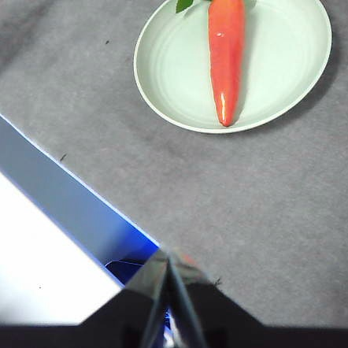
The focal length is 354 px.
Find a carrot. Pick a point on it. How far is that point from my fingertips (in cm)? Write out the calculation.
Where the fingertips would meet: pixel (168, 256), depth ~ 13.4 cm
Carrot: pixel (226, 55), depth ~ 34.9 cm
Forward = object depth - fingertip depth = 34.9 - 13.4 = 21.5 cm
Right of the fingertips ~ 5.6 cm
Down from the fingertips ~ -15.6 cm
Distance = sqrt(forward**2 + right**2 + down**2) = sqrt(21.5**2 + 5.6**2 + (-15.6)**2) = 27.1 cm
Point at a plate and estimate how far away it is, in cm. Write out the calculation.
Position in the image: (281, 55)
Edge pixels: (133, 66), (325, 66)
Span in the image = 325 - 133 = 192 px
Physical span ~ 19.2 cm
Depth = focal length * physical span / span in the image = 354 * 19.2 / 192 = 35.4 cm
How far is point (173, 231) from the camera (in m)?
0.338
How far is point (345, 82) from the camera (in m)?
0.343
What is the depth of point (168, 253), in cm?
12.5
